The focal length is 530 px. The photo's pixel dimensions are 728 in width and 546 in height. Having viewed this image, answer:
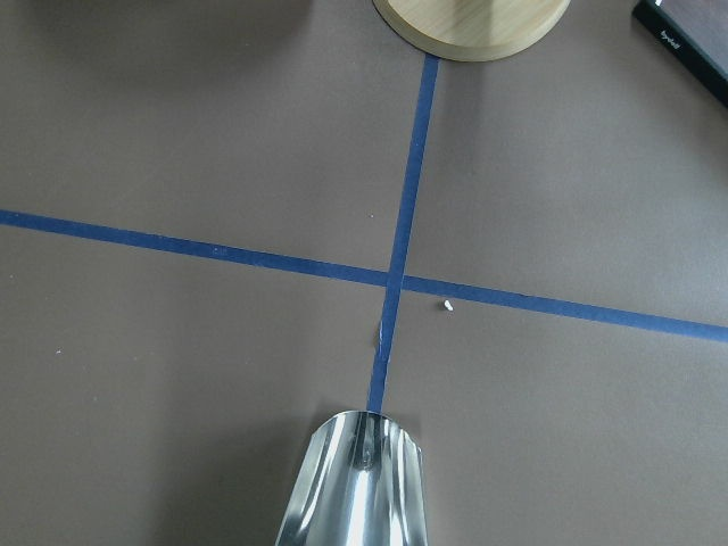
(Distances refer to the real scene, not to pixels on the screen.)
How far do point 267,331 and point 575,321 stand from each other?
0.682 feet

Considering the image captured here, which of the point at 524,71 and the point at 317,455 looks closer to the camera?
the point at 317,455

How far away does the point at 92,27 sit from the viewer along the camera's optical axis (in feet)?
1.187

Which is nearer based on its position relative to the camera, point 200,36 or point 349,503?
point 349,503

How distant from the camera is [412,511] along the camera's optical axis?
33.3cm

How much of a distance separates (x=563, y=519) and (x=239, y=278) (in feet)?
0.888

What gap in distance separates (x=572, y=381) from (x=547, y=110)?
186 millimetres

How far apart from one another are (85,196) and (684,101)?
1.367 feet

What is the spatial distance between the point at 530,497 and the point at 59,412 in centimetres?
31.9

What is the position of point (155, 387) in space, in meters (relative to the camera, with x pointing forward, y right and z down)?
(0.351, -0.140, 0.078)

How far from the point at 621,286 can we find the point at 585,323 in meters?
0.036

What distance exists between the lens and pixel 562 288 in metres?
0.358

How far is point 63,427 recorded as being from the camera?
0.349m

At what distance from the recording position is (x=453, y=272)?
0.357 meters

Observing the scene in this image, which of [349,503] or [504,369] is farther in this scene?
[504,369]

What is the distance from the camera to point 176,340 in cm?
35.3

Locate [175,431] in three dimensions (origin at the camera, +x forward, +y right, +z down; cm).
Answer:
(35.0, -12.6, 10.7)

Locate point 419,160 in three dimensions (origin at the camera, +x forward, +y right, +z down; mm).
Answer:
(361, 37, -76)

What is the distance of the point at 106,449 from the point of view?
1.144ft

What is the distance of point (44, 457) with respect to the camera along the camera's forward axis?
34.8 cm

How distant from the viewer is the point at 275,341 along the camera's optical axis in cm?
35.4
